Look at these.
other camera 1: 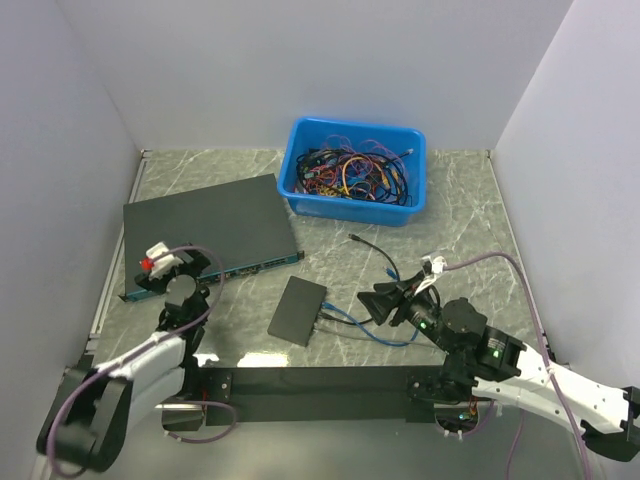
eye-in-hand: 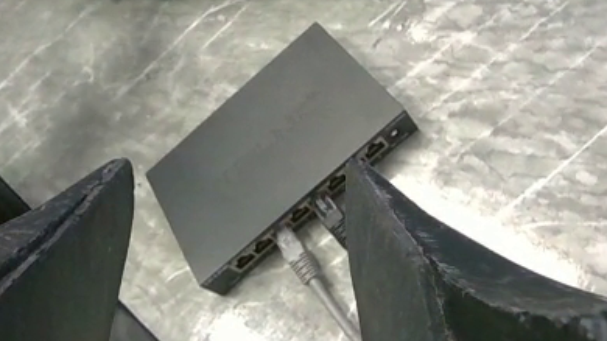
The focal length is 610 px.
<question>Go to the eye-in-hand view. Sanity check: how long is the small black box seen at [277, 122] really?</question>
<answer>15.8 centimetres</answer>
